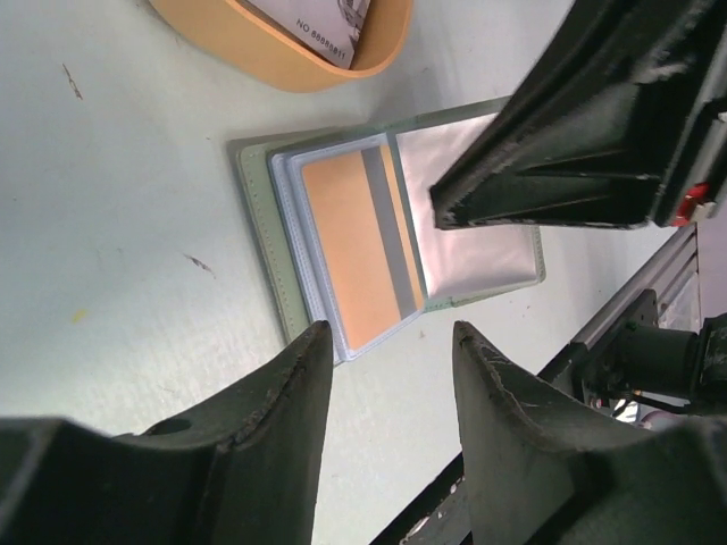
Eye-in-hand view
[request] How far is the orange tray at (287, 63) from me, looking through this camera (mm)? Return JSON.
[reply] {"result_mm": 174}
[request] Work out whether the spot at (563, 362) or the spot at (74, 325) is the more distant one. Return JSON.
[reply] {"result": "spot at (563, 362)"}
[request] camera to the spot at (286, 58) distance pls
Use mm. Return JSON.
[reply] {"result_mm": 171}
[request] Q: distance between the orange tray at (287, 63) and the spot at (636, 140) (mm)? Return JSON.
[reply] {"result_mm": 126}
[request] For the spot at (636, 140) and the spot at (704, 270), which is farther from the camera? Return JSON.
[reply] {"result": "spot at (704, 270)"}
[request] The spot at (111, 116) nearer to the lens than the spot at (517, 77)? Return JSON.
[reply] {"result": true}
